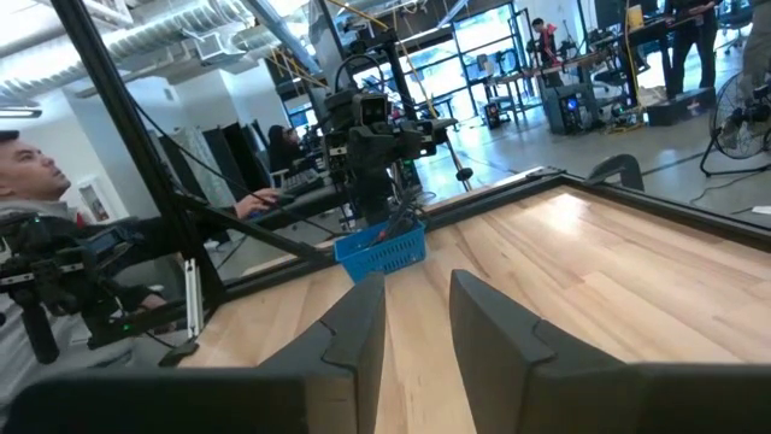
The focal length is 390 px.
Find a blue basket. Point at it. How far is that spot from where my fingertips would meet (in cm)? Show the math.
Where the fingertips would meet: pixel (420, 286), depth ≈ 10.9 cm
Blue basket: pixel (400, 252), depth ≈ 63.5 cm
Forward = object depth - fingertip depth = 63.5 - 10.9 = 52.6 cm
Right of the fingertips ≈ 1.9 cm
Down from the fingertips ≈ 3.4 cm
Distance = sqrt(forward^2 + right^2 + down^2) = sqrt(52.6^2 + 1.9^2 + 3.4^2) = 52.7 cm
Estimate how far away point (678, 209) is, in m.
0.490
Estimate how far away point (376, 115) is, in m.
0.625
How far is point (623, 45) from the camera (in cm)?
386.7
